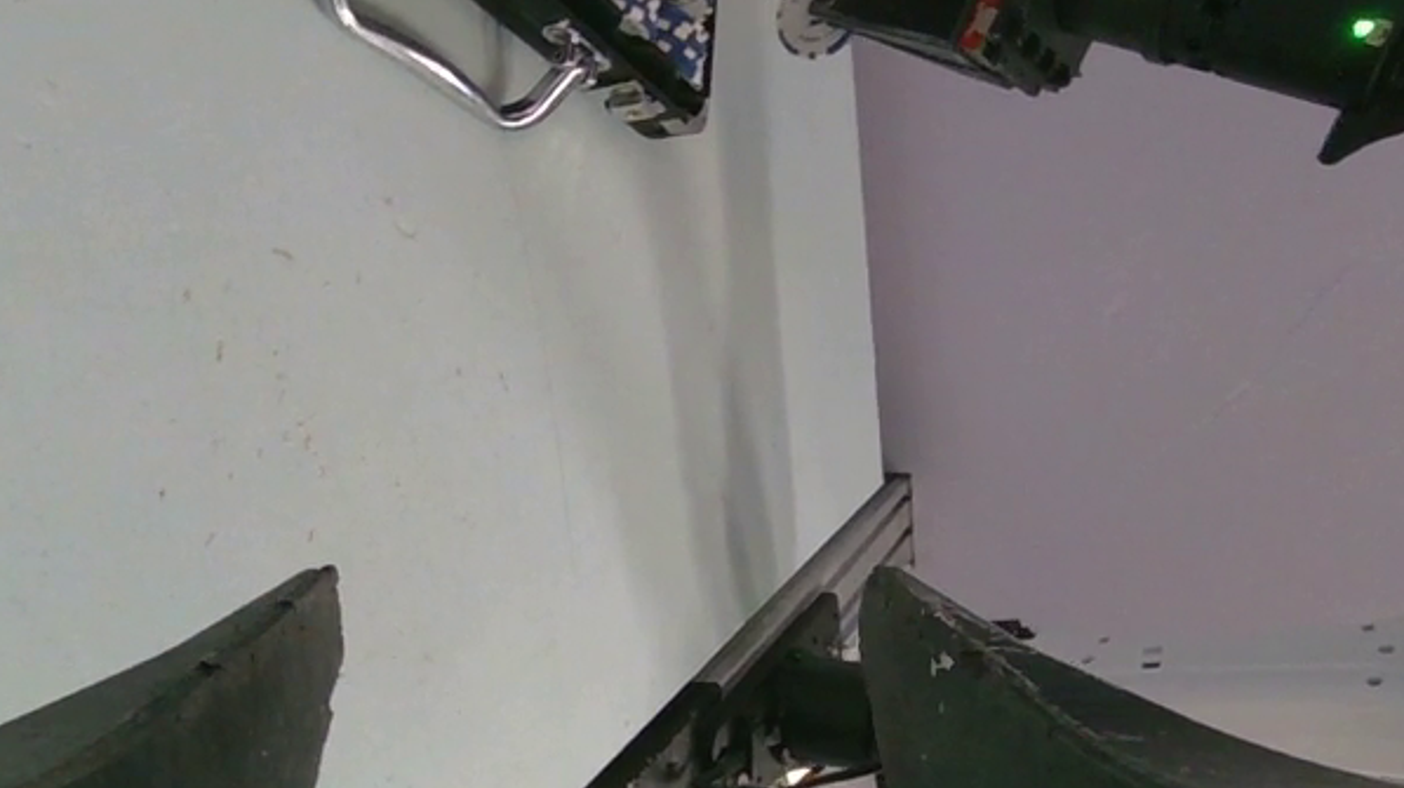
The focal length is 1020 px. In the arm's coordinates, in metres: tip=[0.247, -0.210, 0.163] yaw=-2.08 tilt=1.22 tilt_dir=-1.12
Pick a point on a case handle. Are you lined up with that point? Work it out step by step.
Case handle: at (422, 62)
Spot straight below the gripper: (29, 546)
Offset right in the image ≈ 0.123 m
Offset up in the image ≈ 0.151 m
Image right, in the arm's axes = (cos(yaw), sin(yaw)) = (cos(-2.08), sin(-2.08)) = (-0.487, -0.873)
Image up, in the arm's axes = (-sin(yaw), cos(yaw)) = (0.873, -0.487)
Move = offset right × image right + offset up × image up = 0.123 × (-0.487, -0.873) + 0.151 × (0.873, -0.487) = (0.072, -0.181) m
New position = tip + move = (0.247, -0.210) + (0.072, -0.181) = (0.319, -0.391) m
Distance to move = √(0.072² + (-0.181)²) = 0.195 m
Lined up (within 0.02 m)? 0.195 ≥ 0.02, so no
